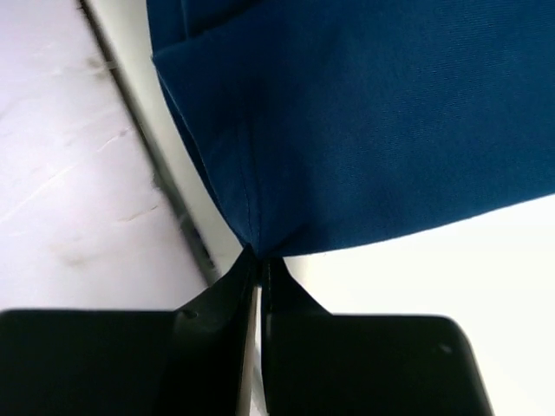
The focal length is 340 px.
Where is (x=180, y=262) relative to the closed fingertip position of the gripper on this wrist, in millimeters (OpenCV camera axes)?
(-55, 14, 64)

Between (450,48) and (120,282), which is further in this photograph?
(120,282)

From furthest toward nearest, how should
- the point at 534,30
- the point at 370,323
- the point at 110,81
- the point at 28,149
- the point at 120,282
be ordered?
the point at 120,282, the point at 28,149, the point at 110,81, the point at 534,30, the point at 370,323

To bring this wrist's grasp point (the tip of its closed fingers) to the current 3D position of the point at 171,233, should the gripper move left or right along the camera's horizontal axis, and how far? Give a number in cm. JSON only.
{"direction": "left", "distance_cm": 5.8}

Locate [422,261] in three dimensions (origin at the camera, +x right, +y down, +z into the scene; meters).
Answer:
(0.084, 0.028, 0.195)

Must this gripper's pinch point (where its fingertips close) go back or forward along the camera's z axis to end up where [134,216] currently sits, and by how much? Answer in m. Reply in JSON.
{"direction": "forward", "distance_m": 0.055}

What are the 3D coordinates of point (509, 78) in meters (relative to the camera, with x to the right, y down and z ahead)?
(0.095, -0.055, 0.137)

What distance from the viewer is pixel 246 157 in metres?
0.144

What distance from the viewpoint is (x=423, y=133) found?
14.5 cm

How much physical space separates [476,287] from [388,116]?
122mm

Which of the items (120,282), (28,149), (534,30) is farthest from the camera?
(120,282)

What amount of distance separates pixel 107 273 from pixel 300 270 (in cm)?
12.9

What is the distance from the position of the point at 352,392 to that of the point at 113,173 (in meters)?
0.197

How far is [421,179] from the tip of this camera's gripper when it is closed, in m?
0.077

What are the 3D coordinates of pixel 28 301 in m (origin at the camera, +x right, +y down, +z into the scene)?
(-0.184, 0.065, 0.248)

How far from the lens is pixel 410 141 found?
14.6 centimetres

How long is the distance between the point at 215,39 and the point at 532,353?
0.256 meters

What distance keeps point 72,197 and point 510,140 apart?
9.20 inches

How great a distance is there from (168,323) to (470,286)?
0.208 m

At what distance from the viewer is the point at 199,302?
8.4 cm

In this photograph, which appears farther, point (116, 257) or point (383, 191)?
point (116, 257)

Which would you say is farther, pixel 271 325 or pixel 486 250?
pixel 486 250

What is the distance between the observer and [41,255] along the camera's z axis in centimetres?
22.8

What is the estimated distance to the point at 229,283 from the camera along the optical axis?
9.6 cm

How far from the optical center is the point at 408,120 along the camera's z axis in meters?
0.144

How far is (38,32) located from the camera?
0.168 meters

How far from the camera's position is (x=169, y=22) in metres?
0.150
